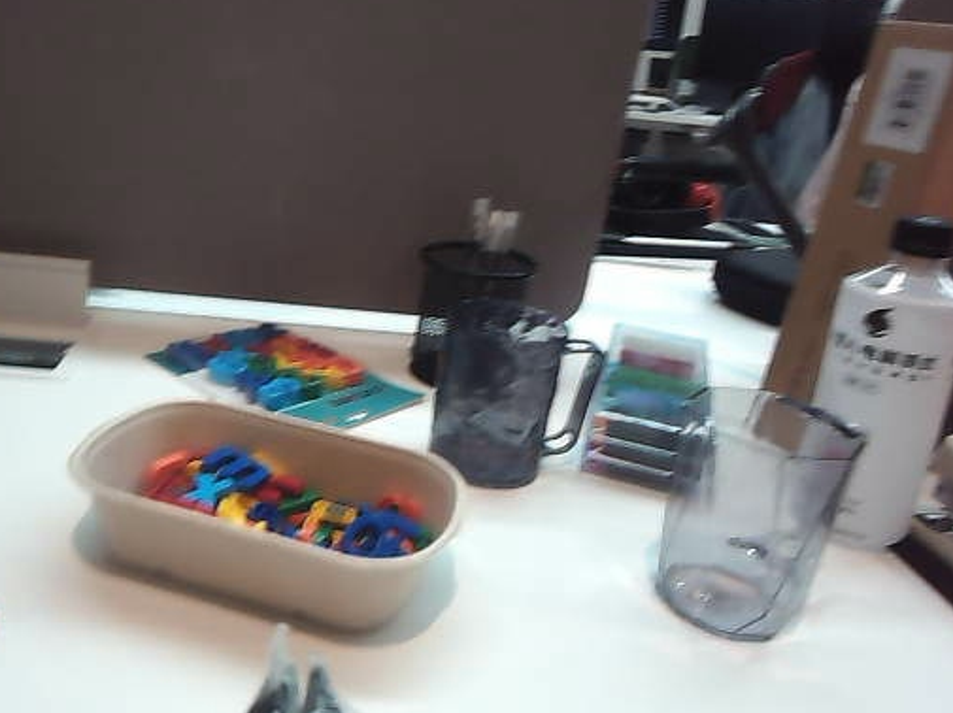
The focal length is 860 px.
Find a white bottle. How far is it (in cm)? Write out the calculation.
Position in the image: (893, 389)
Endpoints: (842, 534), (930, 218)
Size in the image = √((930 − 842)² + (534 − 218)²) = 328 px
Physical size ≈ 18.7 cm
Depth = focal length × physical size / size in the image = 860 × 18.7 / 328 = 49.0 cm
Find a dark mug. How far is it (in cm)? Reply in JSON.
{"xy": [501, 397], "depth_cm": 50.5}
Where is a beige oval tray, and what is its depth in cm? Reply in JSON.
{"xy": [140, 547], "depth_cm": 39.9}
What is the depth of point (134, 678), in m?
0.347
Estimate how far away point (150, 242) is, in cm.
71.4
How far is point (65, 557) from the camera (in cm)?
41.5
